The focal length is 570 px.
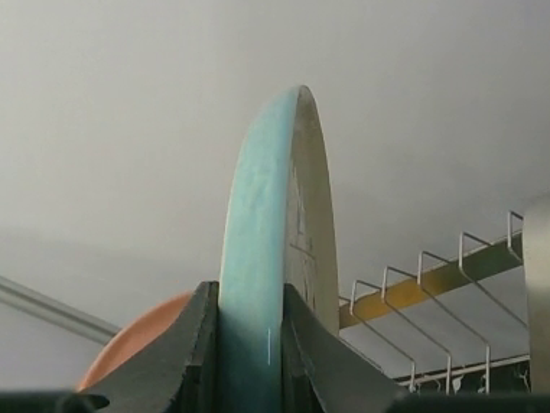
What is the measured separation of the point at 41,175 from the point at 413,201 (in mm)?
377

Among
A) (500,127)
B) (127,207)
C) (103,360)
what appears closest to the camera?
(103,360)

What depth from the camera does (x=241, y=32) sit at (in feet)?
1.254

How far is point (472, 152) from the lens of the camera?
0.429 meters

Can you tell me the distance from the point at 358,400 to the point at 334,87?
1.152ft

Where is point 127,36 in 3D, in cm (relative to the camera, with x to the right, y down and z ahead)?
(-10.6, -12.2, 40.6)

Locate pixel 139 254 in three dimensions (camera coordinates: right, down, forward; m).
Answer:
(-0.167, 0.059, 0.688)

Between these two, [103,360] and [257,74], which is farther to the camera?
[257,74]

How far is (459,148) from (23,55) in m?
0.347

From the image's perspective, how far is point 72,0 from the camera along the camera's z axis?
0.390 metres

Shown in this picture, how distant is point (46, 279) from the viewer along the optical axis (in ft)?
2.714

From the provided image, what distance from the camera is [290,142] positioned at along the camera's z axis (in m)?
0.144

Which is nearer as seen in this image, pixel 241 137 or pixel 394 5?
pixel 394 5

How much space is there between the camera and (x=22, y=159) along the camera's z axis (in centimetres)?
56.7

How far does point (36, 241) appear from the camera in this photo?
724 millimetres

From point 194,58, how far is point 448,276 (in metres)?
0.231

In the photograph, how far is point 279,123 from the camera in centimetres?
14.7

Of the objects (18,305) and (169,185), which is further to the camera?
(18,305)

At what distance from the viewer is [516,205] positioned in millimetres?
465

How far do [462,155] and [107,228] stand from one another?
1.333 ft

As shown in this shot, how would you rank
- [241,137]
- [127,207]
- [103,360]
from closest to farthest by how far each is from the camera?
[103,360] → [241,137] → [127,207]

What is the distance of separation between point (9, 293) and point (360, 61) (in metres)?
0.714

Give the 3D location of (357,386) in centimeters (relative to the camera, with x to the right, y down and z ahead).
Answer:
(1.2, 2.5, 7.9)
